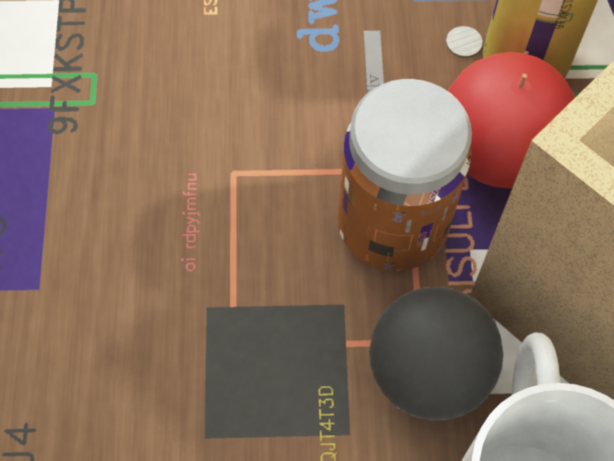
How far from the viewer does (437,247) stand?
581 mm

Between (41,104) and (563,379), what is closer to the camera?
(563,379)

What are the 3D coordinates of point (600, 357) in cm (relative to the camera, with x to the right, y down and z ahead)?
(14.2, 6.1, 52.1)

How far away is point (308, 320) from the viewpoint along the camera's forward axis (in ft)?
1.91

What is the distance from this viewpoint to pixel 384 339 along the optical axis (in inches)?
20.55

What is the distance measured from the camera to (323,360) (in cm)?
57.2

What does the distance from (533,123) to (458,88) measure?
4.6cm

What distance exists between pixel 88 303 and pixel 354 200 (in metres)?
0.16

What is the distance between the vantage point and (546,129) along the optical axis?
437 mm

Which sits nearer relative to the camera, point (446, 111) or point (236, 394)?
point (446, 111)

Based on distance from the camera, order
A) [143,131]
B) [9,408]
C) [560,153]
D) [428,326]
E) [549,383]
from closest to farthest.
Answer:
[560,153], [549,383], [428,326], [9,408], [143,131]

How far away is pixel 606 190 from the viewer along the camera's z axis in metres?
0.42

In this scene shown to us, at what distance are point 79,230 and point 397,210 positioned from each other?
0.19 metres

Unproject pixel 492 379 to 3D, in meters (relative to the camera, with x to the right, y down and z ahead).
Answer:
(0.090, 0.072, 0.521)

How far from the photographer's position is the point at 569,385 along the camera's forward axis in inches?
18.25

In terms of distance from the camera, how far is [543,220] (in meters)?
0.47

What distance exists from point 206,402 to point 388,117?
177 mm
